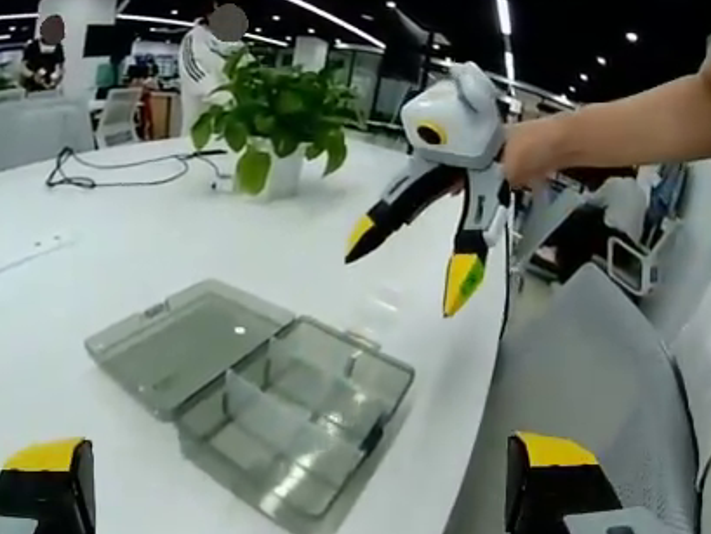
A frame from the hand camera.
Is the surface at x=212, y=493 more in the foreground than the surface at x=99, y=393? Format: JSON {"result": true}
Distance of the surface at x=428, y=44 relative to the surface at x=174, y=14? Give it in inches. Round it. Format: JSON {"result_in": 170}
hey which is further back, the surface at x=428, y=44 or the surface at x=93, y=61
Format: JSON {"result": "surface at x=93, y=61"}
Depth estimate for the surface at x=174, y=14, please. Give it in inches. Round it. Format: JSON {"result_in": 157}
Could you estimate how far the surface at x=268, y=202 is from the camera? Give it in inches. Round it. Format: JSON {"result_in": 29}
Could you estimate how far the surface at x=63, y=218 is from the camera? Give it in inches. Round it. Format: JSON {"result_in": 19}
